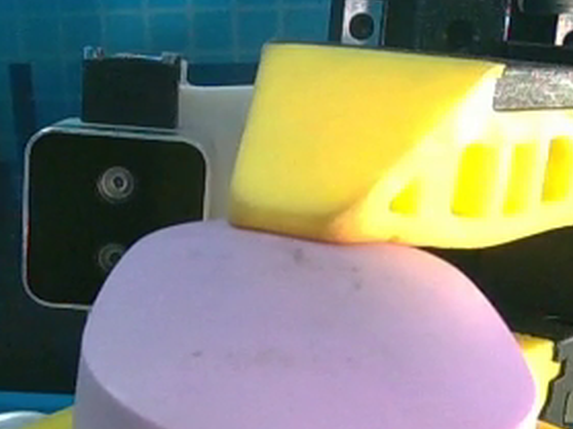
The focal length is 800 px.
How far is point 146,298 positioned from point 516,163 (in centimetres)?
5.9

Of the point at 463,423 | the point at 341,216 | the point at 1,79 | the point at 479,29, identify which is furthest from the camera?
the point at 1,79

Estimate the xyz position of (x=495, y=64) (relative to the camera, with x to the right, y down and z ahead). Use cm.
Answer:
(2.7, -1.9, 10.1)

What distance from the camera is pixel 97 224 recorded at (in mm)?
183

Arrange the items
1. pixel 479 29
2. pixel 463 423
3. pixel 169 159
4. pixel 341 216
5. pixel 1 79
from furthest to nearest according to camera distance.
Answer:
1. pixel 1 79
2. pixel 169 159
3. pixel 479 29
4. pixel 341 216
5. pixel 463 423

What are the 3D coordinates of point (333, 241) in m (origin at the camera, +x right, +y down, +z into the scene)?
(0.005, 0.003, 0.092)

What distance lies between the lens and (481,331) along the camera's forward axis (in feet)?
0.249

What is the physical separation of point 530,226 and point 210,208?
8.6 centimetres

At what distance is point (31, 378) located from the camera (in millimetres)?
755

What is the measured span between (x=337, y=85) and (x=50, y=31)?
2.010ft

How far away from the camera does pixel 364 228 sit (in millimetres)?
91

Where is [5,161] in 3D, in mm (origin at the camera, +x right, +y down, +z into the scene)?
(-248, -47, 701)

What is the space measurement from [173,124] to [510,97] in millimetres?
96

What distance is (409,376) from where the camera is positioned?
69 millimetres

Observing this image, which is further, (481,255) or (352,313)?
(481,255)

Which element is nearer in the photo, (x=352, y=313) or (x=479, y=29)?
(x=352, y=313)

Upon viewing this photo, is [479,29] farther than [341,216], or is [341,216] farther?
[479,29]

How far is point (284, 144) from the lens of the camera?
0.099 m

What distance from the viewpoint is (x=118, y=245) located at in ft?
0.607

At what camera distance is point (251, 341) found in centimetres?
7.1

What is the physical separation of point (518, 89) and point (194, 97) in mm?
93

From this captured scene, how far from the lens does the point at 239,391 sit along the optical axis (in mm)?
65

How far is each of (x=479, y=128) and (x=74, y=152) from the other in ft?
0.350
